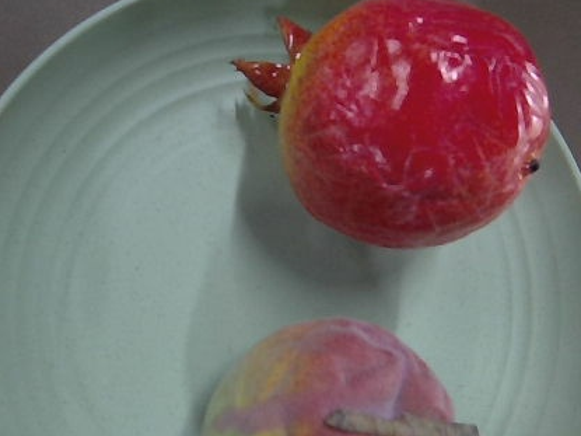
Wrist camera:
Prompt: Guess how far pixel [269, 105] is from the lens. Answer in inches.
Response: 9.2 inches.

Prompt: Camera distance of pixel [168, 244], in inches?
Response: 9.0 inches.

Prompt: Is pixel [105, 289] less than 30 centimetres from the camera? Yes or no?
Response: Yes.

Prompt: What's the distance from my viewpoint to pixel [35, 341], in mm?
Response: 211 millimetres.

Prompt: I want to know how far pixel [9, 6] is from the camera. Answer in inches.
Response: 8.8 inches.

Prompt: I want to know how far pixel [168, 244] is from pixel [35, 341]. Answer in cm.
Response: 5.5 centimetres.

